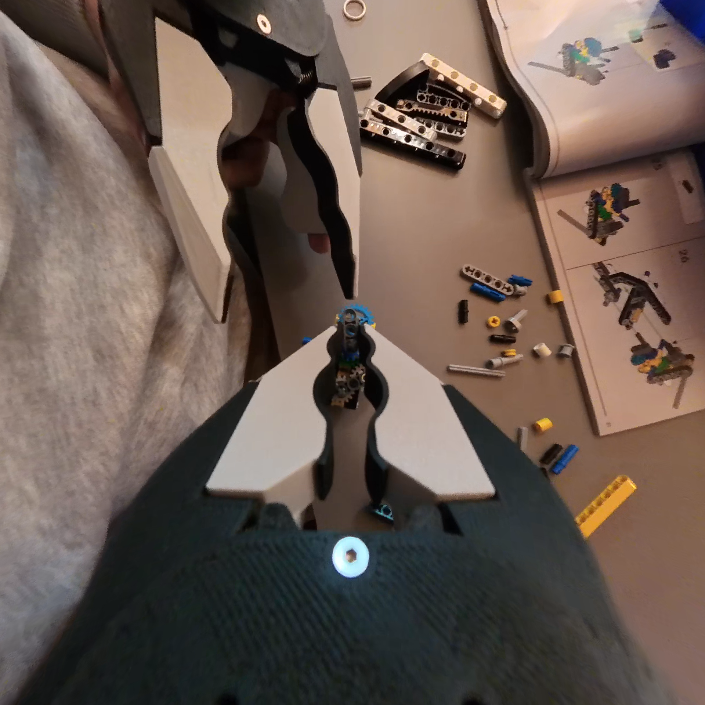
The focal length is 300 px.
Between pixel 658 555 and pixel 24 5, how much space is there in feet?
1.60

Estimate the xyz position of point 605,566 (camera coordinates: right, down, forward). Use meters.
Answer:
(0.173, 0.146, 0.203)

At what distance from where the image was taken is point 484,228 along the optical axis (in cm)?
21.3

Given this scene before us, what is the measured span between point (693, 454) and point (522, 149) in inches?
9.85

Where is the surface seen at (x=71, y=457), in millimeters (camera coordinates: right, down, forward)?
(-113, 42, 119)

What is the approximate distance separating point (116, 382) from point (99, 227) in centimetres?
7.0

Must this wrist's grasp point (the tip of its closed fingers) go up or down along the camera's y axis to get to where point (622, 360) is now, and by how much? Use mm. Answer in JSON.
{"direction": "down", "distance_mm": 20}

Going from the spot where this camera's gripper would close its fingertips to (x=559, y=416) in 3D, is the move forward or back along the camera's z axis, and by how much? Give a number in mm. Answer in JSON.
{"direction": "forward", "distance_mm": 55}

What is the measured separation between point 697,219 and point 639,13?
155mm

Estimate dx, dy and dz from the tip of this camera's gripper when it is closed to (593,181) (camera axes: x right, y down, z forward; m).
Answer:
(0.174, -0.109, 0.061)

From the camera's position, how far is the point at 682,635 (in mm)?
201

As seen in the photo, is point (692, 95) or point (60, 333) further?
point (692, 95)

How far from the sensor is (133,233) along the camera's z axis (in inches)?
5.57

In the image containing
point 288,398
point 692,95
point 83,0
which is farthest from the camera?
point 692,95

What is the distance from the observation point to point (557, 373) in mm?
210

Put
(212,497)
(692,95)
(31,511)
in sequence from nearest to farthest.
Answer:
(212,497), (31,511), (692,95)

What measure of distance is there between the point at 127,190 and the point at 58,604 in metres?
0.18

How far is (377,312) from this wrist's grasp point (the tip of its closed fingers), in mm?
59

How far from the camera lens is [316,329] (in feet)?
0.67

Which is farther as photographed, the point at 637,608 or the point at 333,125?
the point at 637,608

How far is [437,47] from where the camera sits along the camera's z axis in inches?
8.63

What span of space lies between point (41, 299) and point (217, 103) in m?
0.10

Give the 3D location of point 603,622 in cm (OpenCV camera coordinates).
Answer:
(3.9, 4.2, 4.6)

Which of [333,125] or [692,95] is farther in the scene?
[692,95]

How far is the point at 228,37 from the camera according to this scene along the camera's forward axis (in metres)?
0.11

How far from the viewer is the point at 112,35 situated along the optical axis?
0.299 feet

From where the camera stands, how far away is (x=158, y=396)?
0.15m
